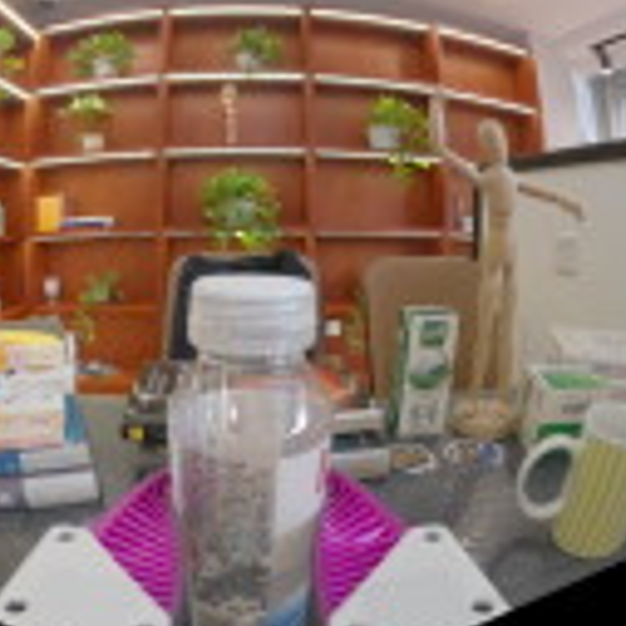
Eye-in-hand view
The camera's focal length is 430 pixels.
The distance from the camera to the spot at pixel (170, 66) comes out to 2.13 m.
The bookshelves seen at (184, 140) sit 2.23 m from the camera.
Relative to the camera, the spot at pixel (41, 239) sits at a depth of 2.15 m.
